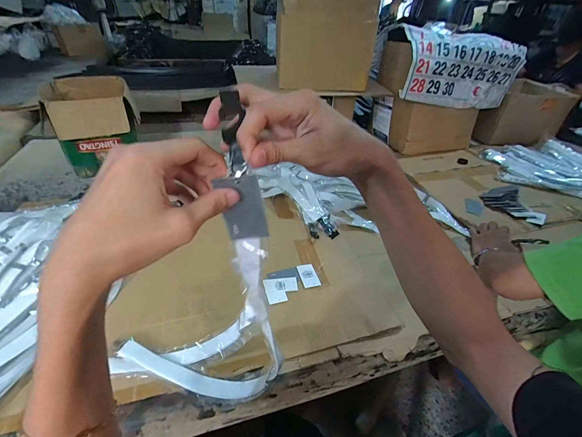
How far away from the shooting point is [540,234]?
91.2 cm

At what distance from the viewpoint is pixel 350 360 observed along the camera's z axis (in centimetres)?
54.6

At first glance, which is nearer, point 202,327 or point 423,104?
point 202,327

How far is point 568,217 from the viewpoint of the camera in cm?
101.9

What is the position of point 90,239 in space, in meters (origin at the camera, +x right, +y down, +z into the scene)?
(-0.117, 0.012, 0.174)

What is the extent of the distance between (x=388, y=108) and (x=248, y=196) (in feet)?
3.918

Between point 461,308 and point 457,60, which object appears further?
point 457,60

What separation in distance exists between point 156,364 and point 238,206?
401 millimetres

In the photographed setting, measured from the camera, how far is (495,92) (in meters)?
1.202

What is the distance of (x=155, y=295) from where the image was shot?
0.625 meters

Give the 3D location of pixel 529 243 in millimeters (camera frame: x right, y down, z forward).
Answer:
(618, 65, 766)

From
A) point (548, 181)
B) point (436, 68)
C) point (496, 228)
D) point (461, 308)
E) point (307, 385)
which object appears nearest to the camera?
point (461, 308)

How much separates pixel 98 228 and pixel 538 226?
115.7 centimetres

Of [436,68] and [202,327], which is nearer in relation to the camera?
[202,327]

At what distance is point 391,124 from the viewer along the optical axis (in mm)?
1284

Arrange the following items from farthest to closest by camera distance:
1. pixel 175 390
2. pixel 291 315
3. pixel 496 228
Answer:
1. pixel 496 228
2. pixel 291 315
3. pixel 175 390

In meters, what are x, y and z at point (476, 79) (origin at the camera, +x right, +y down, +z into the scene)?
(0.711, -0.531, 1.133)

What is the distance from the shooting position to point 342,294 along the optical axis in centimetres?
66.2

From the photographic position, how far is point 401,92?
1099 millimetres

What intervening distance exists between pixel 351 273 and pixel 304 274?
0.124 m

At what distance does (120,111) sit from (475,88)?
50.44 inches

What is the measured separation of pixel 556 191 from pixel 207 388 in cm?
137.5

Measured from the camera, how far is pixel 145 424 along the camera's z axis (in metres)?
0.457
